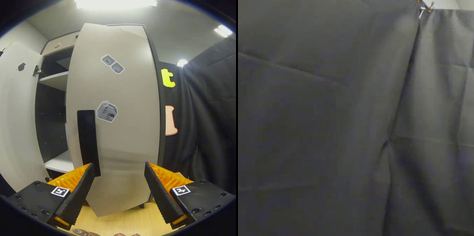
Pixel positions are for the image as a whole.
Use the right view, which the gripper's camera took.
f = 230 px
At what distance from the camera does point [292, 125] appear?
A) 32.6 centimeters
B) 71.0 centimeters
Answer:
B)
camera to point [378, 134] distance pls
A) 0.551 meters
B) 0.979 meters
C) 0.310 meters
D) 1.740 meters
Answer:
B)
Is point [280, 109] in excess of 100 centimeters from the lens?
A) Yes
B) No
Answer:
B)
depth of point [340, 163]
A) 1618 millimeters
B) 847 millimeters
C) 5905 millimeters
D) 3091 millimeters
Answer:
B)
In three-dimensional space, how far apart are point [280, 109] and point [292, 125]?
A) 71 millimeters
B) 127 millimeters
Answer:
A)
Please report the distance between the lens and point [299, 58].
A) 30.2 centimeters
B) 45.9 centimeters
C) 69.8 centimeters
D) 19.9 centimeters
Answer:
C)
